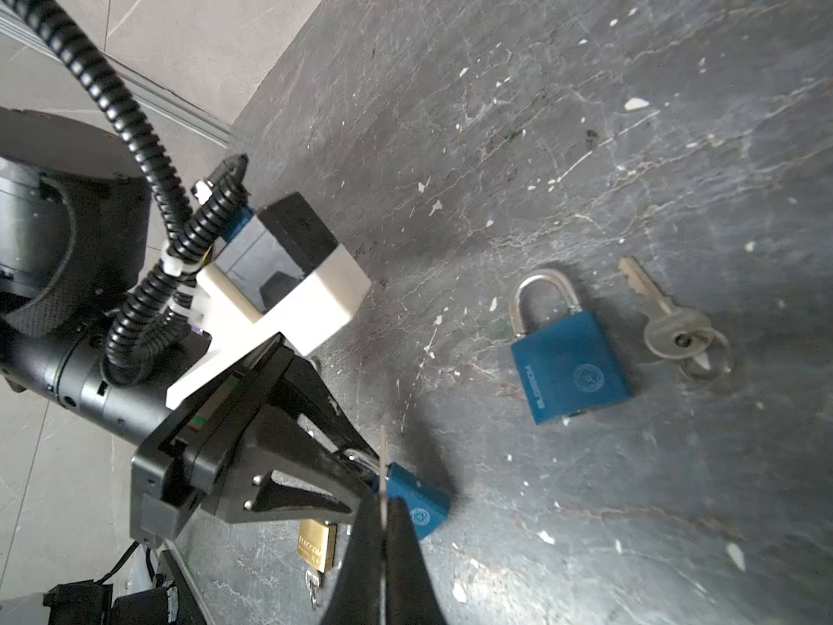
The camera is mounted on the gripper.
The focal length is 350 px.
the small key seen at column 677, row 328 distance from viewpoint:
12.7 centimeters
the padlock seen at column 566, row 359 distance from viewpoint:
14.0 centimeters
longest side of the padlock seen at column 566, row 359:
6.1 centimeters
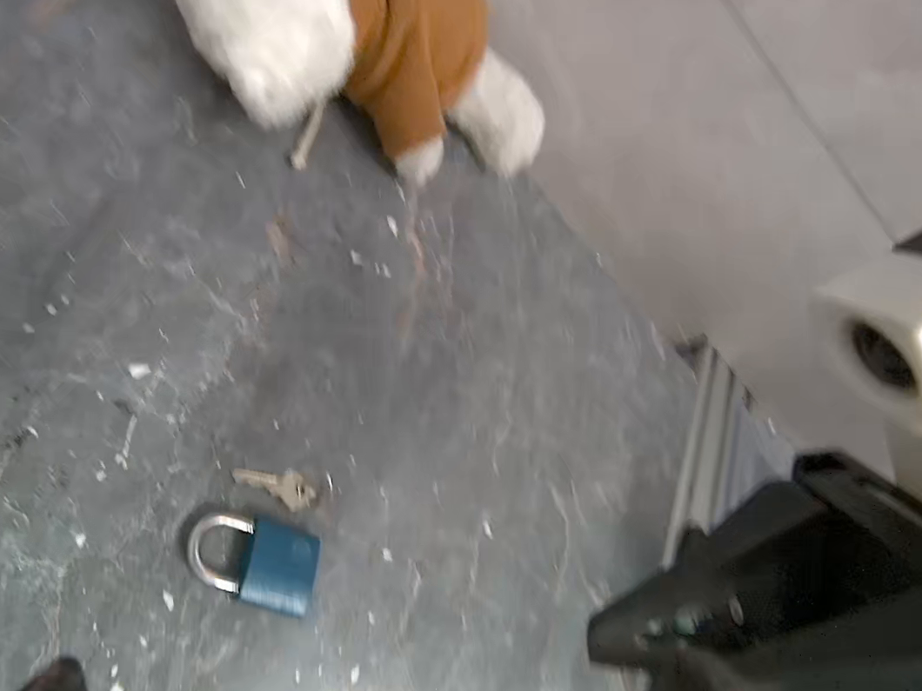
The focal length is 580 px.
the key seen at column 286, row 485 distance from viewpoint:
30.8 centimeters
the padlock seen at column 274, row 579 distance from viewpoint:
27.5 centimeters
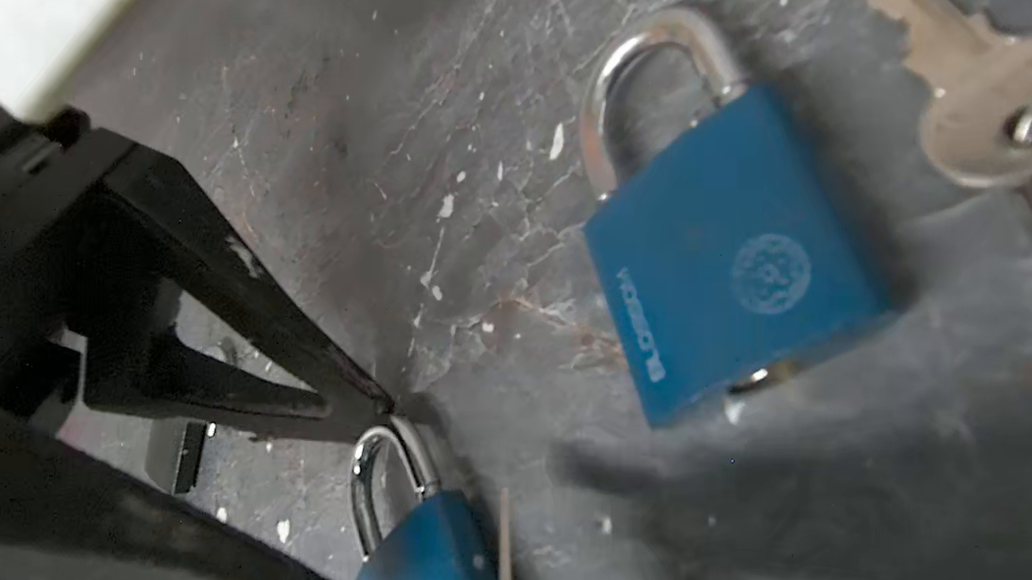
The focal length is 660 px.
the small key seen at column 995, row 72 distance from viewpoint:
8.2 centimeters
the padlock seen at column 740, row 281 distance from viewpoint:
8.9 centimeters
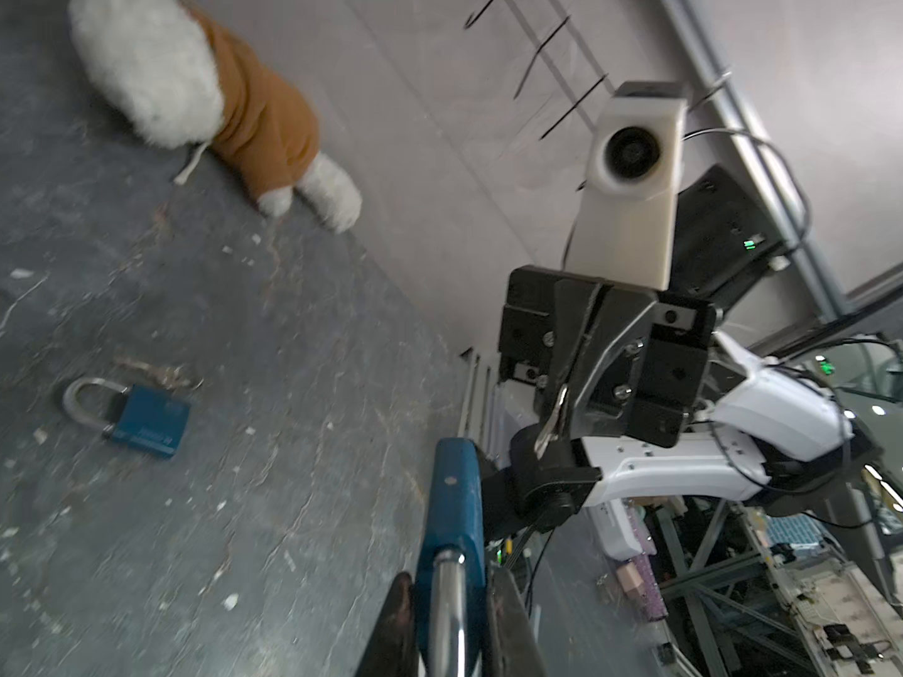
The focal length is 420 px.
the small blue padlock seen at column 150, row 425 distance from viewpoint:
25.6 centimeters
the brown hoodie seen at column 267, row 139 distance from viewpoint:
44.1 centimeters
